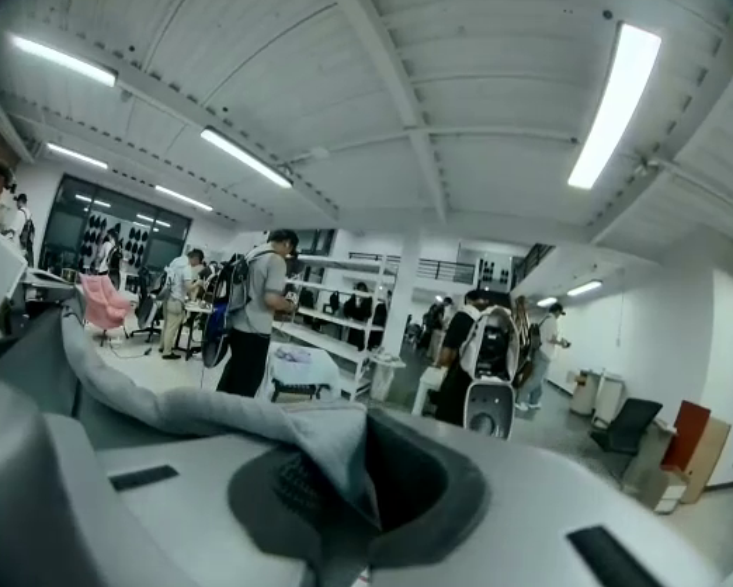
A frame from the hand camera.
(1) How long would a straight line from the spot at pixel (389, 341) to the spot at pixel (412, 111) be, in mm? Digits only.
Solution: 2642
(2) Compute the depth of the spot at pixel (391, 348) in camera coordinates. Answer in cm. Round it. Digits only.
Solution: 294
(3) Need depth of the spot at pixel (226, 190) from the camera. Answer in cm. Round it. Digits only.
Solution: 351
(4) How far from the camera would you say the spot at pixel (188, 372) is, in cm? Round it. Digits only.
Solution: 206
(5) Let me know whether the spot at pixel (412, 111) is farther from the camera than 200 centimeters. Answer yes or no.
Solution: No
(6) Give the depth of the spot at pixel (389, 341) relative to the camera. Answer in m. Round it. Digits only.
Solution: 2.96
